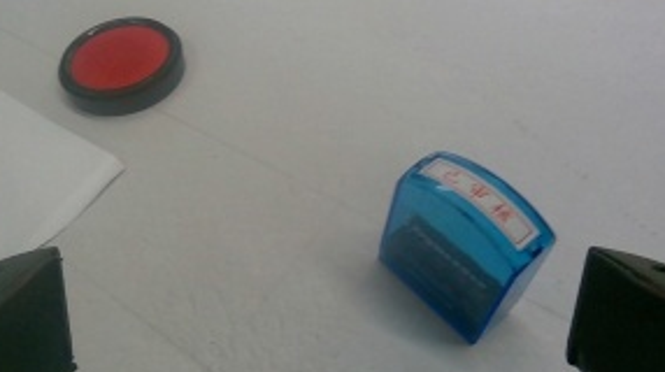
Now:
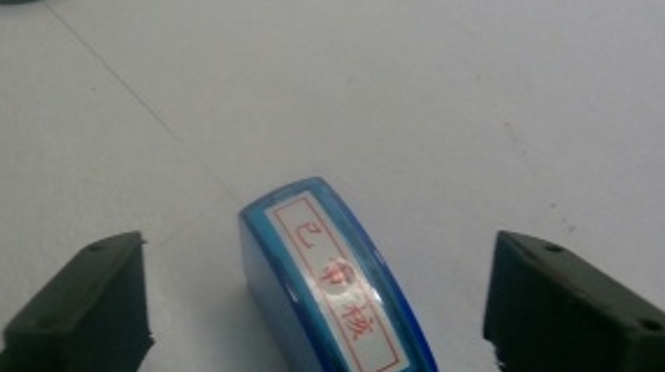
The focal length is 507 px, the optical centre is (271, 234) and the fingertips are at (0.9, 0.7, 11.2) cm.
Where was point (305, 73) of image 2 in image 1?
[363, 117]
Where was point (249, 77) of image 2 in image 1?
[325, 128]
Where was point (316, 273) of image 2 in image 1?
[467, 193]
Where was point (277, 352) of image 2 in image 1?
[416, 296]
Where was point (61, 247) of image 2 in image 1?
[231, 265]
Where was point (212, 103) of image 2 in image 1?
[305, 149]
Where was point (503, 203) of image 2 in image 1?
[533, 171]
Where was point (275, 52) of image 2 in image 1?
[336, 108]
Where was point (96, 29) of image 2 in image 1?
[200, 117]
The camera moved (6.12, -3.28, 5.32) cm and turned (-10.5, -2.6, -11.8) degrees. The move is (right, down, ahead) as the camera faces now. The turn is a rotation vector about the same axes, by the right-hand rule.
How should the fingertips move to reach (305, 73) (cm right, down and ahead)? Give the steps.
In image 1: (363, 117)
Lens distortion: small
Corrected for the turn = (363, 117) rotated by (10.5, 2.6, 11.8) degrees = (427, 38)
Parallax in x = 427 − 305 = 122 px
Pixels from centre = 427 − 271 = 156 px
Depth = (focal length × move right − pixels from centre × move ahead) / parallax = (507 × 6.12 − 156 × 5.32) / 122 = (3102.84 − 829.92) / 122 = 2272.92 / 122 = 18.6 cm
Right of the camera = (x − centre x) × depth / focal length = (305 − 271) × 18.6 / 507 = 1.2 cm
Down from the camera = (y − centre y) × depth / focal length = (73 − 234) × 18.6 / 507 = -5.9 cm
Offset = (right, down, depth) − fingertips = (1.2, -5.9, 18.6) − (0.9, 0.7, 11.2) = (0.3, -6.6, 7.4) cm
If I closed now, would that point be between the fingertips? no
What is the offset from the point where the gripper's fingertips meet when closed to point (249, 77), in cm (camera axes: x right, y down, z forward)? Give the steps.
In image 1: (325, 128)
Lens distortion: small
Corrected for the turn = (325, 128) rotated by (10.5, 2.6, 11.8) degrees = (384, 42)
Parallax in x = 384 − 249 = 135 px
Pixels from centre = 384 − 271 = 113 px
Depth = (focal length × move right − pixels from centre × move ahead) / parallax = (507 × 6.12 − 113 × 5.32) / 135 = (3102.84 − 601.16) / 135 = 2501.68 / 135 = 18.5 cm
Right of the camera = (x − centre x) × depth / focal length = (249 − 271) × 18.5 / 507 = -0.8 cm
Down from the camera = (y − centre y) × depth / focal length = (77 − 234) × 18.5 / 507 = -5.7 cm
Offset = (right, down, depth) − fingertips = (-0.8, -5.7, 18.5) − (0.9, 0.7, 11.2) = (-1.7, -6.4, 7.3) cm
If I closed now, would that point be between the fingertips? no
